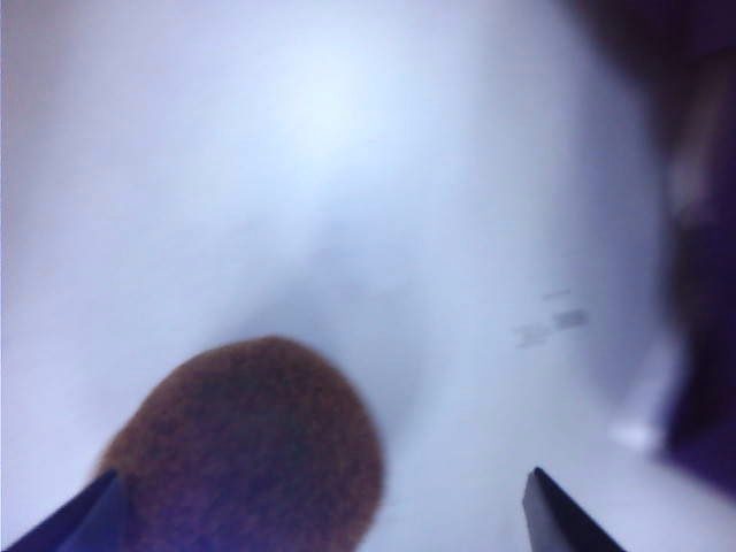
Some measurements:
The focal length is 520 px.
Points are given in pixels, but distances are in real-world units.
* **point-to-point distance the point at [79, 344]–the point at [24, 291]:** 1 inch
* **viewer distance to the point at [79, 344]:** 6 inches
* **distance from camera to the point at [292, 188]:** 6 inches
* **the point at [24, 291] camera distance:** 6 inches
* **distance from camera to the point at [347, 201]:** 6 inches
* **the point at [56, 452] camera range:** 6 inches
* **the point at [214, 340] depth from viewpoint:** 6 inches
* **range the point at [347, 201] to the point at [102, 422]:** 4 inches
